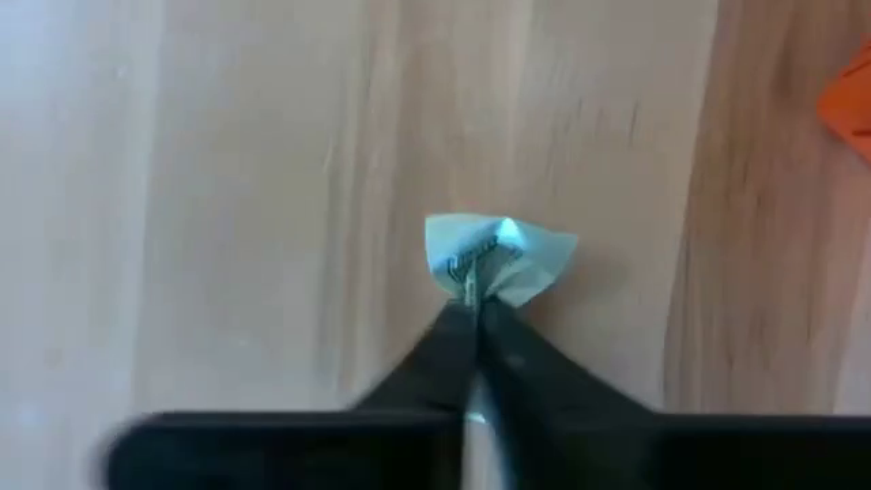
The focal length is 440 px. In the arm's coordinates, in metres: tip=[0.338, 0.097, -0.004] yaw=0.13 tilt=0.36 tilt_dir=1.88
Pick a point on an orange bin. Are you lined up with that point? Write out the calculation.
Orange bin: pixel (845, 101)
Where the gripper would land: (479, 325)
Offset right in the image ~ 0.080 m
Offset up in the image ~ 0.051 m
Image right, in the arm's axes = (cos(yaw), sin(yaw)) = (cos(0.13), sin(0.13)) = (0.992, 0.130)
Image up, in the arm's axes = (-sin(yaw), cos(yaw)) = (-0.130, 0.992)
Move = offset right * image right + offset up * image up = 0.080 * (0.992, 0.130) + 0.051 * (-0.130, 0.992) = (0.073, 0.061) m
Goal = tip + move = (0.338, 0.097) + (0.073, 0.061) = (0.411, 0.158) m
Length of the move = sqrt(0.073**2 + 0.061**2) = 0.095 m
Lined up (within 0.02 m)? 0.095 >= 0.02, so no
